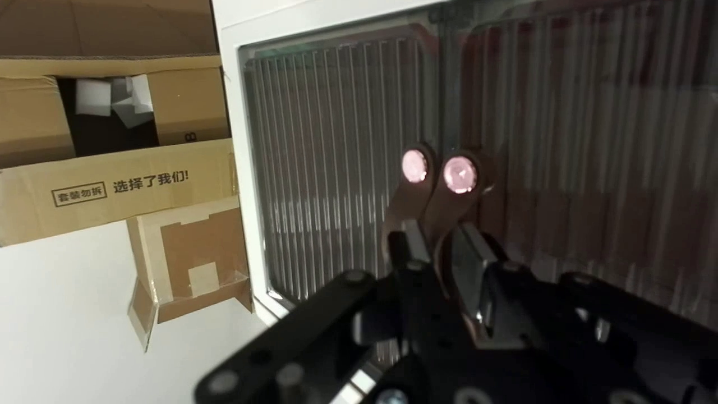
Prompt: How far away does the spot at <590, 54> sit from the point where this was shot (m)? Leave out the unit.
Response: 0.135

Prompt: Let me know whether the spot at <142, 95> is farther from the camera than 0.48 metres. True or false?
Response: True

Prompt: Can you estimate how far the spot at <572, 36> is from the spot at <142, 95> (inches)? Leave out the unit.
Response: 47.3

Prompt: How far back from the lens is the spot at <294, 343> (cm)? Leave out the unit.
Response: 9.3

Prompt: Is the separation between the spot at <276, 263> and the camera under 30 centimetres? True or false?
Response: False

